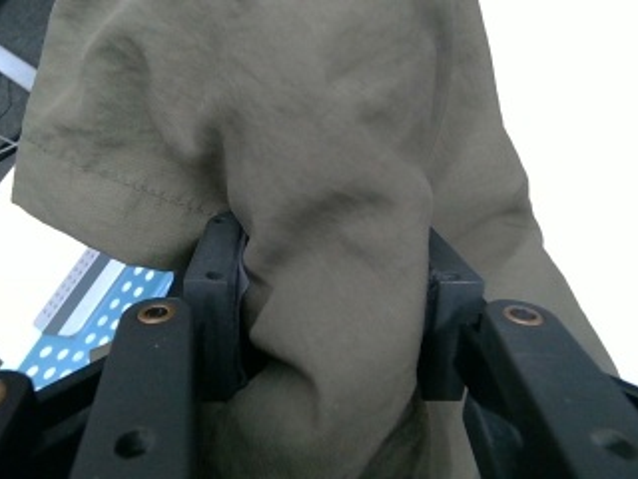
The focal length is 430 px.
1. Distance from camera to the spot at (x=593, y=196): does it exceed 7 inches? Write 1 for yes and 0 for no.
1
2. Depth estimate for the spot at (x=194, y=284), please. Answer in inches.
3.1
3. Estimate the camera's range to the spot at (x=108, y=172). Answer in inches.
4.0
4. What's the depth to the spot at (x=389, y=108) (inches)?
3.2
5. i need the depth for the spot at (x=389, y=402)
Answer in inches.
3.1
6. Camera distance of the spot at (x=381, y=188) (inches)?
3.1
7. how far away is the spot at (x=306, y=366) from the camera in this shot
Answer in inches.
3.0
